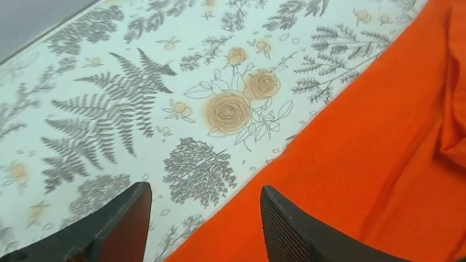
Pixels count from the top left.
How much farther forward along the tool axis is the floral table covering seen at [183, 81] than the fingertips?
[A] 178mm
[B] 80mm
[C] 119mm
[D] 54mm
[A]

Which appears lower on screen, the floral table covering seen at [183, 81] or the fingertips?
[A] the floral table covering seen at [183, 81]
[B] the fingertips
[B]

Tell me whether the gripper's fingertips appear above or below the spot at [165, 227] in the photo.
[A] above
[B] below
[A]

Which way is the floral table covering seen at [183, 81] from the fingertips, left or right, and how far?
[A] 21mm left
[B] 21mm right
[A]

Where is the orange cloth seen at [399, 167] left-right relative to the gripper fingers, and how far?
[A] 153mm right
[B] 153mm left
[A]

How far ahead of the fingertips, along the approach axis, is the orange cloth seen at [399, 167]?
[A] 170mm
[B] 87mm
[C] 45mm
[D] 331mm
[B]

